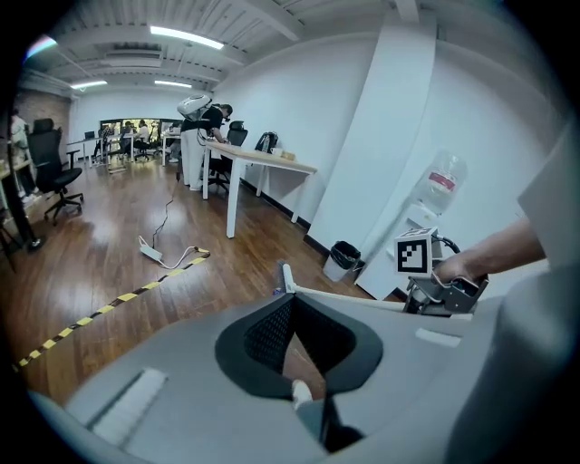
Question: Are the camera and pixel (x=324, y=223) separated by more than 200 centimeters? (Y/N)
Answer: N

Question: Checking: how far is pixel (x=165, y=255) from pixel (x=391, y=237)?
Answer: The 3D distance between pixel (x=165, y=255) and pixel (x=391, y=237) comes to 171.2 centimeters.

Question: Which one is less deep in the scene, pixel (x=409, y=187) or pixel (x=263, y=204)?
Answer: Comparing how far pixel (x=409, y=187) and pixel (x=263, y=204) are from the camera, the nearer is pixel (x=409, y=187).

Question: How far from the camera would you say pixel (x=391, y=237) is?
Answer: Measured from the camera, pixel (x=391, y=237) is 90.7 centimeters away.

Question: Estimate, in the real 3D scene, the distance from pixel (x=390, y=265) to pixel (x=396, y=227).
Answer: The distance from pixel (x=390, y=265) to pixel (x=396, y=227) is 31.6 centimeters.

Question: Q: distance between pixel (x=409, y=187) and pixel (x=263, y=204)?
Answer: The 3D distance between pixel (x=409, y=187) and pixel (x=263, y=204) comes to 185.4 centimeters.

